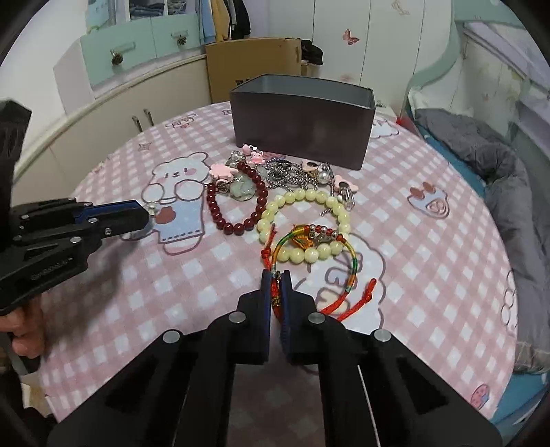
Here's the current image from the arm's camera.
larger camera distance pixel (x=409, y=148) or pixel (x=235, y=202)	Pixel (x=409, y=148).
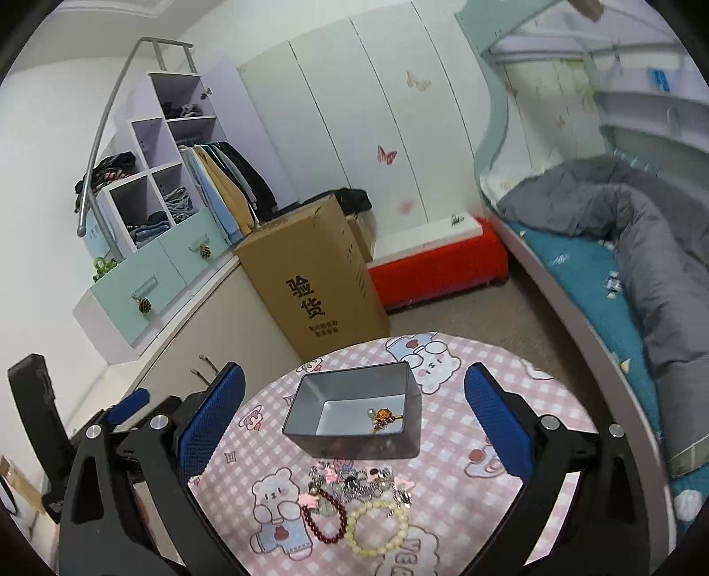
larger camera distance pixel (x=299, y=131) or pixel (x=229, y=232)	Pixel (x=299, y=131).
